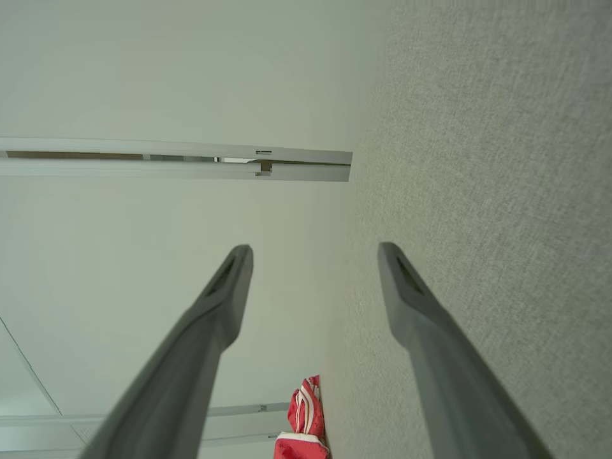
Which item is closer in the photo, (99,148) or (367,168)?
(367,168)

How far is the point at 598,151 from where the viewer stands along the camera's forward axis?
0.113m

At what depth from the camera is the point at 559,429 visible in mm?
130

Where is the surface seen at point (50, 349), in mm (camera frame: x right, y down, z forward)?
(-804, 377, 963)

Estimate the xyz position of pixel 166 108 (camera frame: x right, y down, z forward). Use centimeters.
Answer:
(-29.1, -25.3, 64.9)

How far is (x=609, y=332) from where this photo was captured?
112 mm

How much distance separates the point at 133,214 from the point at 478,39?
2.581 ft

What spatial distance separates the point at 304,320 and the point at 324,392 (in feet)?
1.442

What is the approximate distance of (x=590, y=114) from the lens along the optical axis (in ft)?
0.378

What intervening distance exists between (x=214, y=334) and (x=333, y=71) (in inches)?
26.58

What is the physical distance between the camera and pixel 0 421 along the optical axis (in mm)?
1115

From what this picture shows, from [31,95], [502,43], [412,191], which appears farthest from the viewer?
[31,95]

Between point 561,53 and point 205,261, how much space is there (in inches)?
33.18

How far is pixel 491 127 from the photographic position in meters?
0.163

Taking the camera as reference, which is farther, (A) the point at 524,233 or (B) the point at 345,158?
(B) the point at 345,158

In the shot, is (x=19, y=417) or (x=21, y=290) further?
(x=19, y=417)

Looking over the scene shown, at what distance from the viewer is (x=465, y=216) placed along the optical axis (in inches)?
7.21

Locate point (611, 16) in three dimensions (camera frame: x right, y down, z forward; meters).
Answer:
(0.108, -0.075, 0.105)

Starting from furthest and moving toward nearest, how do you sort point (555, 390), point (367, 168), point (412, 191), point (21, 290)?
point (21, 290) → point (367, 168) → point (412, 191) → point (555, 390)

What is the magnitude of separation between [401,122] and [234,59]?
0.486m

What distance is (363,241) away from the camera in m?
0.352

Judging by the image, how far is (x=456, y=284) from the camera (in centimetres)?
19.1

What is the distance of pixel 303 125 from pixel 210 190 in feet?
0.878
